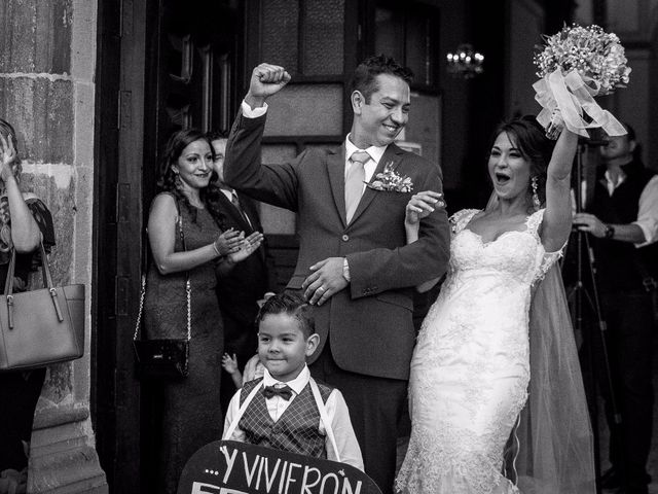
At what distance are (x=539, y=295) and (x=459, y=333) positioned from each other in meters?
0.44

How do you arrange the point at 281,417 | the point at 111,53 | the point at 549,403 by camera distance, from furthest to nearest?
1. the point at 111,53
2. the point at 549,403
3. the point at 281,417

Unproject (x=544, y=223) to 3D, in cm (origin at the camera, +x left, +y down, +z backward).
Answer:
(-89, -10, -435)

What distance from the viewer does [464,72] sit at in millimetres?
9398

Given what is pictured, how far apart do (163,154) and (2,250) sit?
3.95ft

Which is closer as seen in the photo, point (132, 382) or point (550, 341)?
point (550, 341)

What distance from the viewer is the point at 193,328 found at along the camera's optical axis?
16.6ft

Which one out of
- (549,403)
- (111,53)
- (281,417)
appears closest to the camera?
(281,417)

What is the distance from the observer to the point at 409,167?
407 cm

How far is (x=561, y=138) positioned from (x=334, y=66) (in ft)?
7.45

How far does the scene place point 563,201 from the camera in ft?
13.7

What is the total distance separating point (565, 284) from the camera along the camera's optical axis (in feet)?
22.9

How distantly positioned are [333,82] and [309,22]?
0.39 m

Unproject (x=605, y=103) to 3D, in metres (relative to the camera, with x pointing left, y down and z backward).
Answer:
(-3.18, -1.65, -12.13)

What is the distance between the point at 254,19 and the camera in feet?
20.3

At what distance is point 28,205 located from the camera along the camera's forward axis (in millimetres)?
4391

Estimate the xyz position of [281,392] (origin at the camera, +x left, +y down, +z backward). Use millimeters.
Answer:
(162, 494, -3580)

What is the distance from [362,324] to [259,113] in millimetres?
867

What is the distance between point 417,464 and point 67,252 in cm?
188

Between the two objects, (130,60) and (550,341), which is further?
(130,60)

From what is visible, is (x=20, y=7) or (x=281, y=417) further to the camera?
(x=20, y=7)

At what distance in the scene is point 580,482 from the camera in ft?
14.2

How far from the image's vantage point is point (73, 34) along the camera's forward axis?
15.9ft
